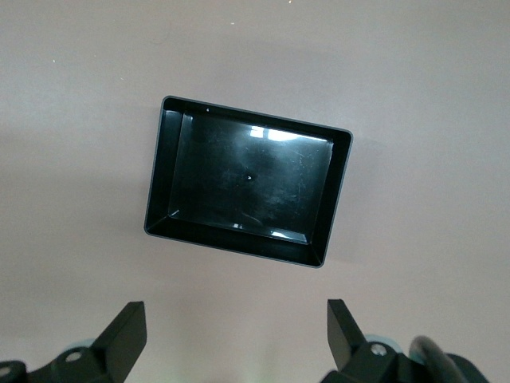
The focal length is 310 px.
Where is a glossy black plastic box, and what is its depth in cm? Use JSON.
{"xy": [247, 183], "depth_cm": 62.2}
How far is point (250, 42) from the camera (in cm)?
58.7
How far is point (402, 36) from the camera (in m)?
0.573
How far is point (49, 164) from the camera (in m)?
0.631
